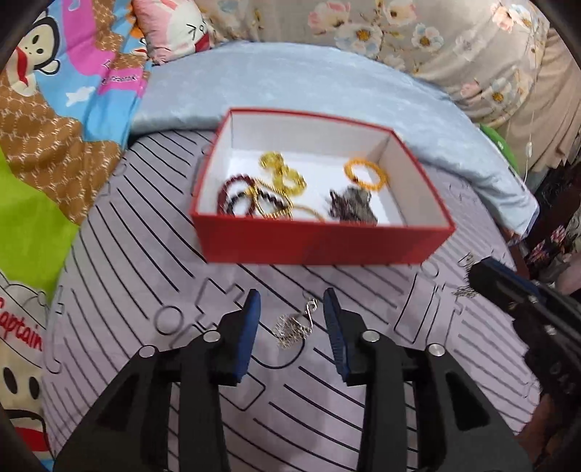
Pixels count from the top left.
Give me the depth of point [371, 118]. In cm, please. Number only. 35.6
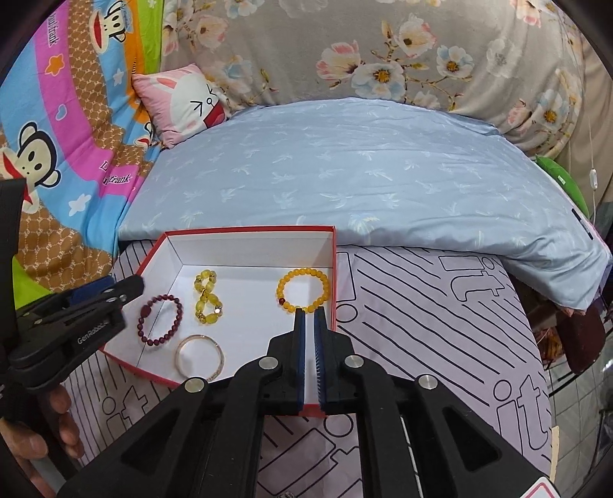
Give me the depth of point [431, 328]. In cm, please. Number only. 22.4
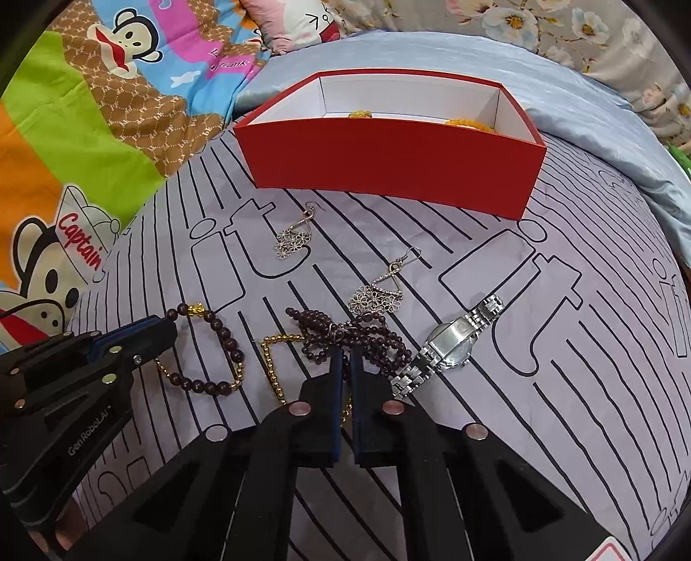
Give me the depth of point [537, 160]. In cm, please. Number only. 12.2
